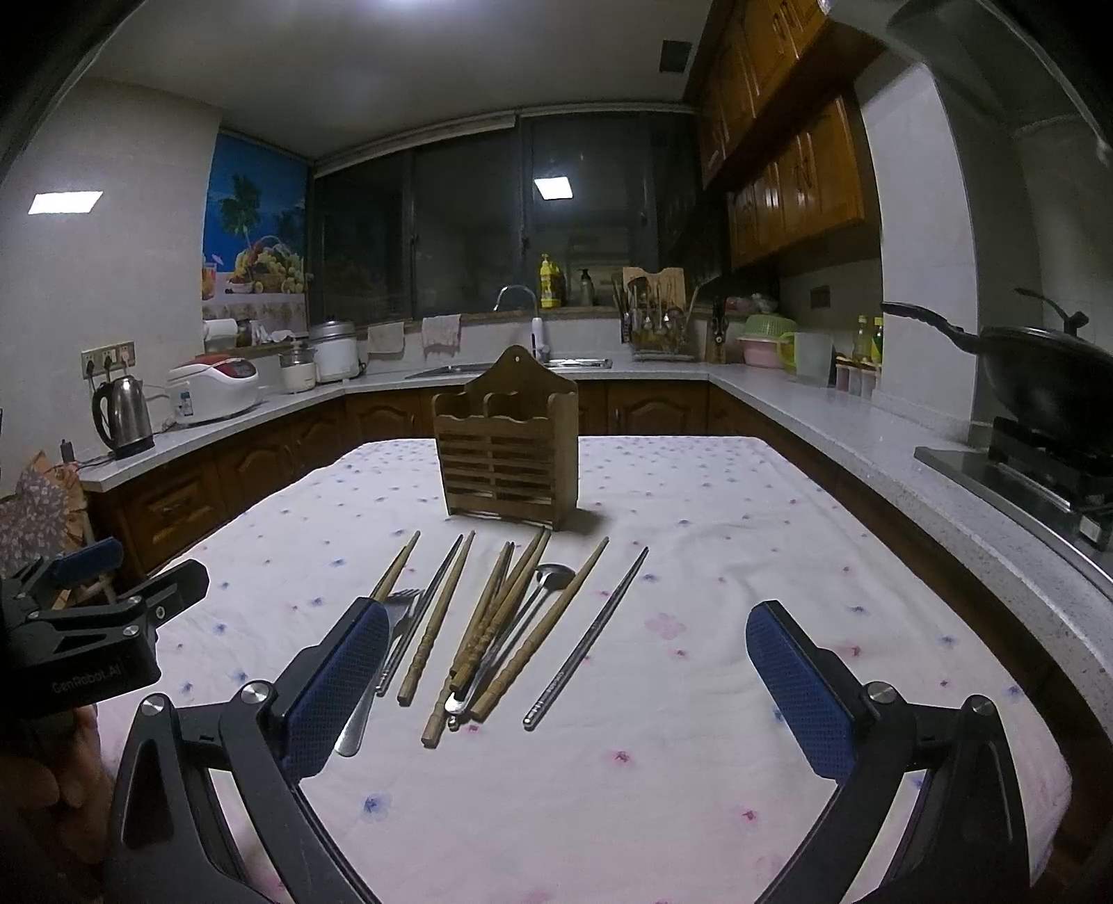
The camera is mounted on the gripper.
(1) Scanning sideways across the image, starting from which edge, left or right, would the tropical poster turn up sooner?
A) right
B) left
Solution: B
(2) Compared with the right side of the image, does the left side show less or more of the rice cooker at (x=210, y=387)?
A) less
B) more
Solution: B
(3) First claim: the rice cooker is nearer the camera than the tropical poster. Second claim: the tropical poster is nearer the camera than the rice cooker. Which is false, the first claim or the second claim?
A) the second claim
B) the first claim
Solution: A
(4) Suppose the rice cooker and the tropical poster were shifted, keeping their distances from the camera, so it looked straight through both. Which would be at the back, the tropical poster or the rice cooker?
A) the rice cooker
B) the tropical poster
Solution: B
